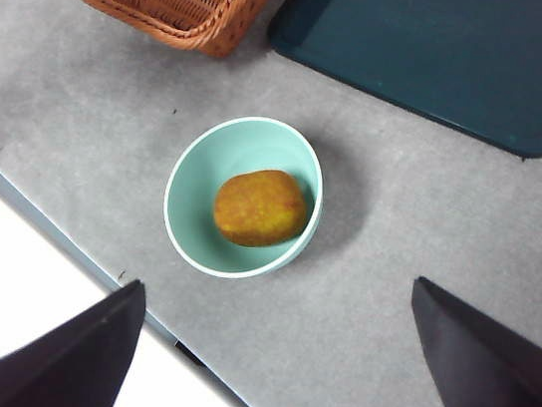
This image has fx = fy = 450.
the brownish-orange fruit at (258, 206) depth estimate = 324 mm.
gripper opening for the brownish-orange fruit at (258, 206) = 67 mm.
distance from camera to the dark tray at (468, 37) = 366 mm.
